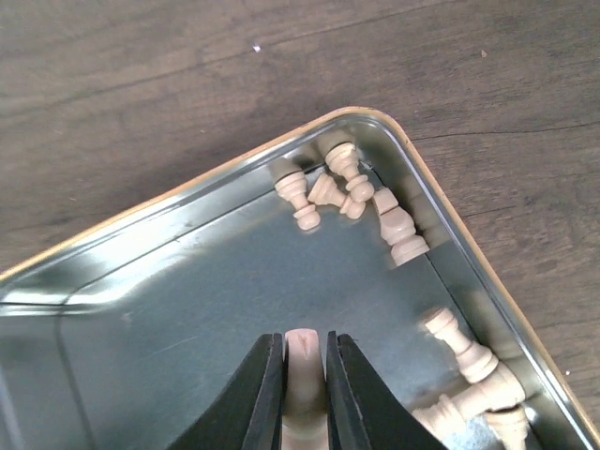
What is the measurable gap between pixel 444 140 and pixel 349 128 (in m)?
0.075

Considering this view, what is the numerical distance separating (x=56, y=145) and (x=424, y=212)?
20.7 cm

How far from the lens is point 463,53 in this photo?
0.704 feet

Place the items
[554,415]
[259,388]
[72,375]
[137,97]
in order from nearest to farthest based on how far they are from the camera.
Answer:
1. [259,388]
2. [554,415]
3. [72,375]
4. [137,97]

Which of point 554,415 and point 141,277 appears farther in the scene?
point 141,277

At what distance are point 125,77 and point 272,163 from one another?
12.7 centimetres

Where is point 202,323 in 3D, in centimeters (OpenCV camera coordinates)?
(-4.7, 4.9, 18.0)

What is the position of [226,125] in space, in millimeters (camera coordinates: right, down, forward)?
(-41, -57, 210)

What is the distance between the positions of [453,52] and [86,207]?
22.9cm

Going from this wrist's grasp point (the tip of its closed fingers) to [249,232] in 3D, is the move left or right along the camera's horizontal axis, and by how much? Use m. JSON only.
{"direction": "left", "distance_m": 0.027}

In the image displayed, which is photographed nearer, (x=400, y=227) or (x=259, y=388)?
(x=259, y=388)

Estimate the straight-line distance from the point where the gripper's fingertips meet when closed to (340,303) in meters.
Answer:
0.087

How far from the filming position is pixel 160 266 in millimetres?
187

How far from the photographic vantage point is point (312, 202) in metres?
0.183

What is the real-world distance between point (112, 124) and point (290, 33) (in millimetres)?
120

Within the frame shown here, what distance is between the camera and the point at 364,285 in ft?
0.595

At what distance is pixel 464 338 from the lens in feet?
0.529

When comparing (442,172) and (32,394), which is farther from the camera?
(442,172)

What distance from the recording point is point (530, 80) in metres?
0.209

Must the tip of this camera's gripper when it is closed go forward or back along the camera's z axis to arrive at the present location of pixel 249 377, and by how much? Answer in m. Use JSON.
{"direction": "back", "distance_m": 0.027}

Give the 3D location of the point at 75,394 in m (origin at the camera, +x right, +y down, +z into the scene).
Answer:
(-0.107, 0.081, 0.173)

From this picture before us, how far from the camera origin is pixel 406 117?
0.206 meters

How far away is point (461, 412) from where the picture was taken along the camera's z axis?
153mm

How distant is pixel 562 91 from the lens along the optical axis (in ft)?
0.676

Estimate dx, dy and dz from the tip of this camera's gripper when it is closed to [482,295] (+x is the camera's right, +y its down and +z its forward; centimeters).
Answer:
(7.1, -0.6, 4.8)

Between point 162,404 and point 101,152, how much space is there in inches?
5.55

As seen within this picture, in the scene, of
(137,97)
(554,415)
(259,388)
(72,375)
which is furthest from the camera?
(137,97)
